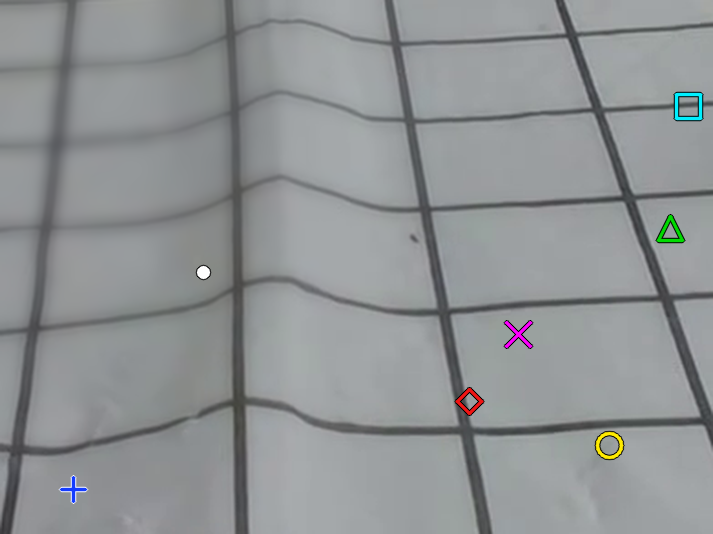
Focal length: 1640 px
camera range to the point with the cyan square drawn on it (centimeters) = 43.6
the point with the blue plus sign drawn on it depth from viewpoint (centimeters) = 32.1
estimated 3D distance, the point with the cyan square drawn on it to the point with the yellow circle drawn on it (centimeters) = 13.2
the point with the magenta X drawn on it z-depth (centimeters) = 36.2
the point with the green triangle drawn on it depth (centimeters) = 39.3
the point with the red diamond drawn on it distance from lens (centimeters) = 34.4
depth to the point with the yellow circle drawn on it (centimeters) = 33.4
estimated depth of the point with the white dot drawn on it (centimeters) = 37.4
